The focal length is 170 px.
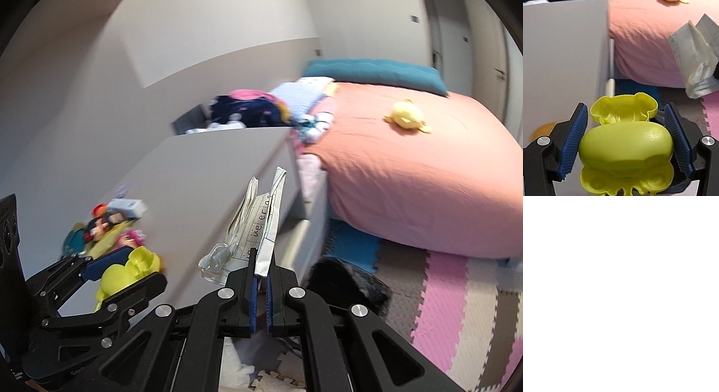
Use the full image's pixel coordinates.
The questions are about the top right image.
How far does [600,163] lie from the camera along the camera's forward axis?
0.09 meters

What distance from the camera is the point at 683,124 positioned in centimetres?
9.3

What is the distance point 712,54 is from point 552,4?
436mm

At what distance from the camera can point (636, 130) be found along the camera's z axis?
93 mm

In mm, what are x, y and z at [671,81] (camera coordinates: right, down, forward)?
(313, -96, 1054)

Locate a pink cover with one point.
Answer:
(696, 20)

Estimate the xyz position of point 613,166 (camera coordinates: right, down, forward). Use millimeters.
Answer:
(-4, 35, 84)

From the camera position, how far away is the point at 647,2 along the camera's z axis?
38.74 inches

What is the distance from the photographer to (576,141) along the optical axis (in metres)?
0.10

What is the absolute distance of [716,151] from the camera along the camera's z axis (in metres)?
0.07

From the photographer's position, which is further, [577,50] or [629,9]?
[629,9]

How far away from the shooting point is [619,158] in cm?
8.4

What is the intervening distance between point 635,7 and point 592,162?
1.02 metres

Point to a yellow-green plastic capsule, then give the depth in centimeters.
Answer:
[625,148], 8.6 centimeters

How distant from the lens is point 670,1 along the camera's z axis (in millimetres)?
998

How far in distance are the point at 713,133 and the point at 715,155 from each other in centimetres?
106.3

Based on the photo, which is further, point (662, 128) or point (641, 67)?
point (641, 67)

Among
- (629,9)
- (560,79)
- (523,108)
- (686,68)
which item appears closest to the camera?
(686,68)

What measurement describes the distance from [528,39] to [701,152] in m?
0.36
